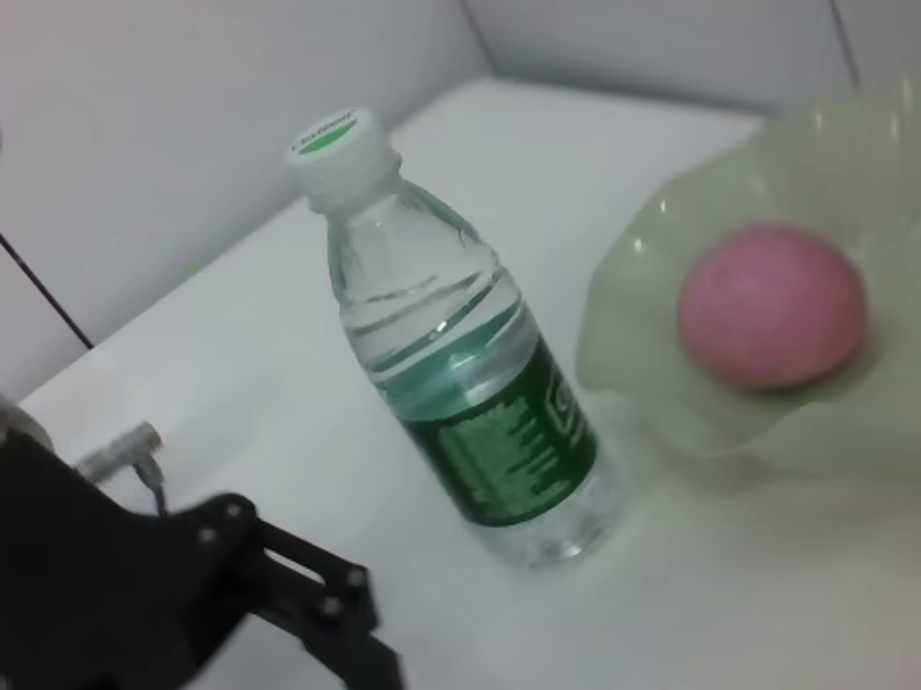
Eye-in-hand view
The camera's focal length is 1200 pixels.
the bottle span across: 0.056 m.
